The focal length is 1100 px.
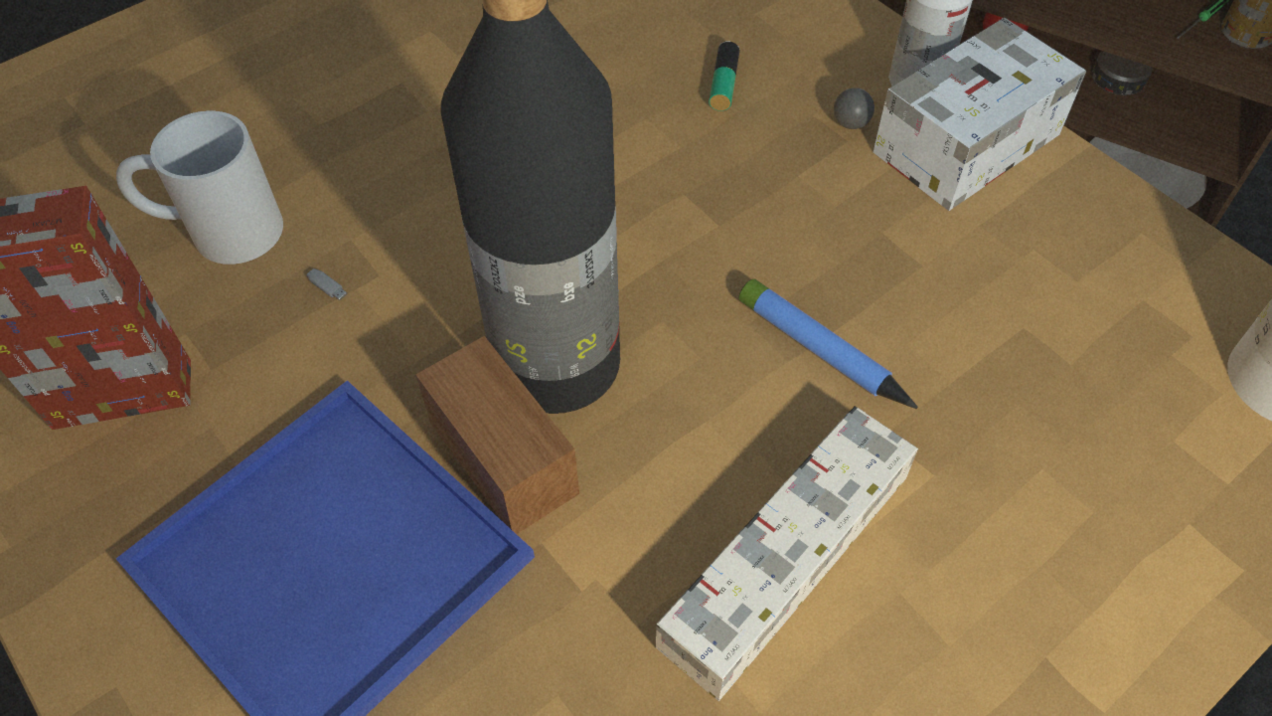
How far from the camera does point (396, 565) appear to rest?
667mm

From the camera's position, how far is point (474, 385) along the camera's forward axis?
0.676 meters

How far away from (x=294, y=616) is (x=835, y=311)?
0.410 meters

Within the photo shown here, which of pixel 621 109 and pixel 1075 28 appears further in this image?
pixel 1075 28

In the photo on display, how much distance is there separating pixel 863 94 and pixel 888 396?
266 mm

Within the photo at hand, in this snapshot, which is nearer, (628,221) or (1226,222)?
(628,221)

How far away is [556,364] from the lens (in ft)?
2.244

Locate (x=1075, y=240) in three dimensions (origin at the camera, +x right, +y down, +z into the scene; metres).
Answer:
(0.325, -0.087, 0.814)

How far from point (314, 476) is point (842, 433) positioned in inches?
13.15

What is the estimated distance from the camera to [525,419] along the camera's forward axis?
2.172ft

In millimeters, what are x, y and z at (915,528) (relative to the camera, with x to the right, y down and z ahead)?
(173, 106, 682)

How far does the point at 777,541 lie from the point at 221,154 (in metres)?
0.489

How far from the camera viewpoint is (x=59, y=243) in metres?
0.595

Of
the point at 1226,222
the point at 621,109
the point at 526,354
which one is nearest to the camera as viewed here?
the point at 526,354

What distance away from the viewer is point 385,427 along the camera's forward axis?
2.340ft

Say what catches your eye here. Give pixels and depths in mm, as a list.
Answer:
- mug (218,200): 753 mm
- block (500,435): 656 mm

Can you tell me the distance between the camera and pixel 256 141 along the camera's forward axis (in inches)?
34.56

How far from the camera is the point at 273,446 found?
0.706m
